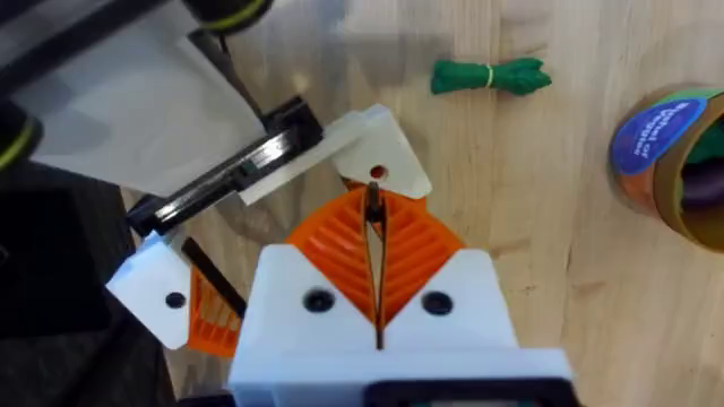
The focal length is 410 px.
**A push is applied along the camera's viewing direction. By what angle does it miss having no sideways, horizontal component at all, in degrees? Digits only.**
20

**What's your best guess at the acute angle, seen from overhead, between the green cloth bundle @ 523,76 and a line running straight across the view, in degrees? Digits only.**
0

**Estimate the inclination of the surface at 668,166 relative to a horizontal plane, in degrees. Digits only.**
86

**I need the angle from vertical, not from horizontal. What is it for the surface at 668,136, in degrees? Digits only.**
4

